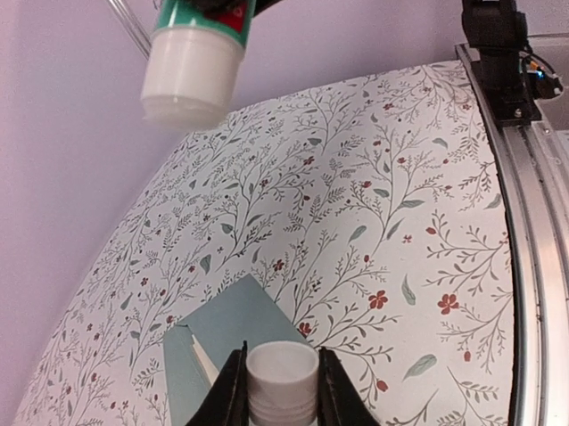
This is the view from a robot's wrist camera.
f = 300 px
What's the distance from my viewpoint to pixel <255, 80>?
Seen from the camera, pixel <255, 80> lies at a depth of 0.728 metres.
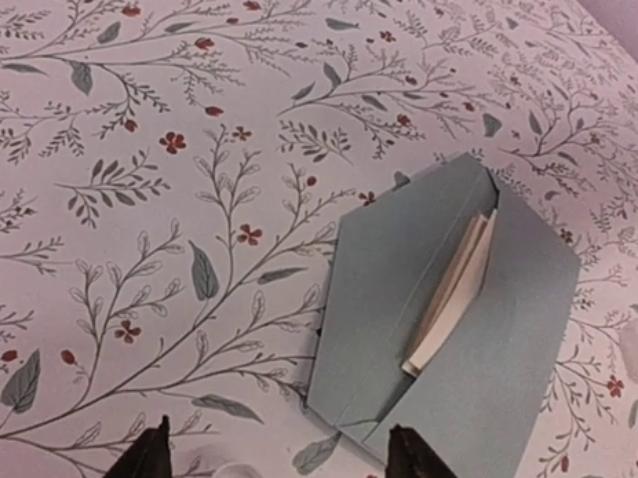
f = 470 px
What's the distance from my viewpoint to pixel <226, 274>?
Seen from the camera, pixel <226, 274> lies at a depth of 0.248 metres.
